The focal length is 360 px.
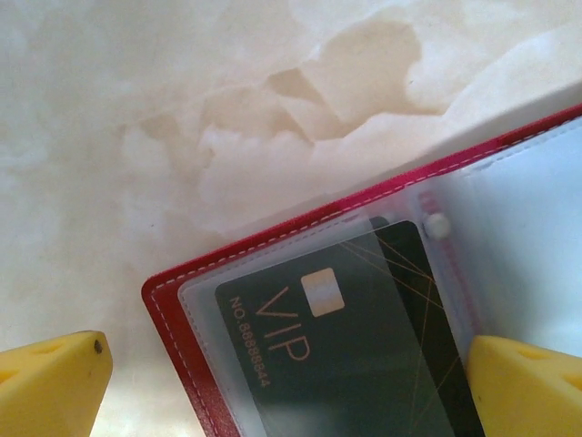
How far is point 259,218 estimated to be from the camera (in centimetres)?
9.8

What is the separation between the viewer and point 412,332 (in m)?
0.09

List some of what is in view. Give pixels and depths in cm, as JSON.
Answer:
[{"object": "stud", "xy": [438, 227], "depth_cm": 9.0}, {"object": "VIP card", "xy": [336, 356], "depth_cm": 9.2}]

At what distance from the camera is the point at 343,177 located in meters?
0.10

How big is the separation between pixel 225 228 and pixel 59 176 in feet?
0.16

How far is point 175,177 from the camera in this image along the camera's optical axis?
98mm

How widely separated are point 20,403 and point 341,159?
8.6cm

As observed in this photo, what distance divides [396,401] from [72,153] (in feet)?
0.36

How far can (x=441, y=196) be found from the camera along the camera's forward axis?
9.0cm

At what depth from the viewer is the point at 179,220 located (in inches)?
3.90

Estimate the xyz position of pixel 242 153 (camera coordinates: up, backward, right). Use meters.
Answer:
(0.018, -0.096, -0.011)

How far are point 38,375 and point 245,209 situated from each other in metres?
0.06

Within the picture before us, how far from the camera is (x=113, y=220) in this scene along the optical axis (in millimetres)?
100

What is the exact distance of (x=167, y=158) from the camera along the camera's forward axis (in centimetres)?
9.7

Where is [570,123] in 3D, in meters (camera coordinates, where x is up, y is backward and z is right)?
(0.024, -0.088, 0.071)
